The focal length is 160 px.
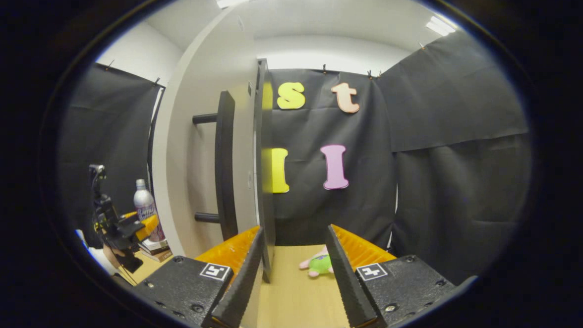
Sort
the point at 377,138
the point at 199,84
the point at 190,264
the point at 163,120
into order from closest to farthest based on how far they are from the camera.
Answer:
the point at 190,264 < the point at 163,120 < the point at 199,84 < the point at 377,138

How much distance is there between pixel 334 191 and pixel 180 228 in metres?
1.02

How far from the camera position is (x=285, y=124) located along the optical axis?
1.07m

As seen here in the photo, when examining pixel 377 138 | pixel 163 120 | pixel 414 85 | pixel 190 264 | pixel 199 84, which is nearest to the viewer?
pixel 190 264

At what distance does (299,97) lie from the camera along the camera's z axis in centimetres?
108.4

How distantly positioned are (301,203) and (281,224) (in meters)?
0.21

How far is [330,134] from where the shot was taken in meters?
1.06

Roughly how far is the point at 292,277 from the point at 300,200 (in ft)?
1.86

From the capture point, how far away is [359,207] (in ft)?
3.31

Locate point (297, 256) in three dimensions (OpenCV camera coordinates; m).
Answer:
(0.031, 0.602, 0.771)

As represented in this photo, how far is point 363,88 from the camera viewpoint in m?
1.07

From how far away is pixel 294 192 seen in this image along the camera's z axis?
1028 millimetres

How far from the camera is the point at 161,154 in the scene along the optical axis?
0.275 ft

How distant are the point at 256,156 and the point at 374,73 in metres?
1.36

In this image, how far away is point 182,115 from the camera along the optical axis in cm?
10.2

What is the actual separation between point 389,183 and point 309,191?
60.4 cm

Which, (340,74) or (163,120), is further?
(340,74)

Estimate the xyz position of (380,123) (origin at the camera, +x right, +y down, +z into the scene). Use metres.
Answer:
(0.676, -0.355, 1.034)

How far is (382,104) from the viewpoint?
1.04m

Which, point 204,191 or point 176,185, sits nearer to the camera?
point 176,185

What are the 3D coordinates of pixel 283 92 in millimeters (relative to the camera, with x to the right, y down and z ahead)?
(-63, -608, 1080)

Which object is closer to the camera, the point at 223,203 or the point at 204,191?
the point at 223,203

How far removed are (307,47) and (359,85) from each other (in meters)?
0.67
